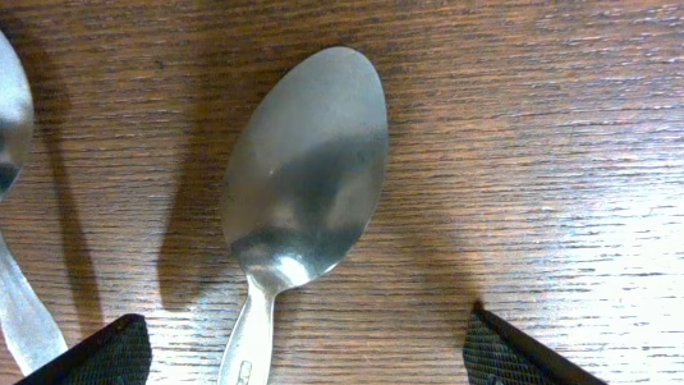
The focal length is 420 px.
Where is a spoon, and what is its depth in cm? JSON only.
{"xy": [307, 159], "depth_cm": 7.4}
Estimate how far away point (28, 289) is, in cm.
9.0
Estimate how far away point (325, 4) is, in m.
0.07
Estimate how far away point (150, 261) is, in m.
0.10
